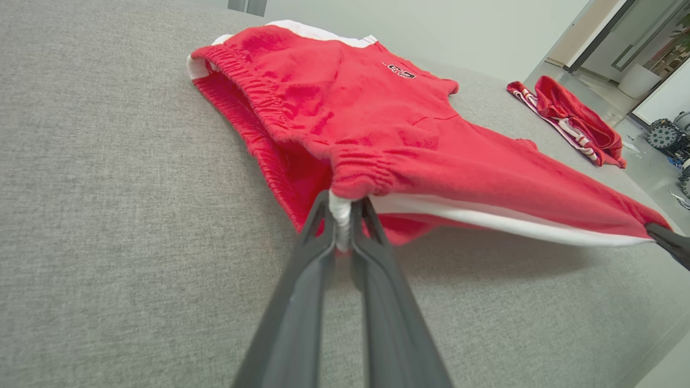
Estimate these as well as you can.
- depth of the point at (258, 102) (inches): 6.9
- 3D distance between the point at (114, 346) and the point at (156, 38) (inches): 9.0
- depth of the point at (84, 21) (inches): 8.2
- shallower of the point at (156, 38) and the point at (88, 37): point at (88, 37)
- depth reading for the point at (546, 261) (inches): 9.5
